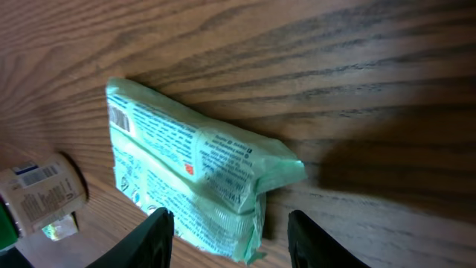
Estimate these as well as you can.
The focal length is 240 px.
With the pale green tissue packet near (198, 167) as the goal, is the required motion of the barcoded label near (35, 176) to the left or to the right in the image? right
Retreating from the pale green tissue packet: gripper down or up in the image? down
would the pale green tissue packet travel farther from the camera or closer to it on its way to the barcoded label? farther
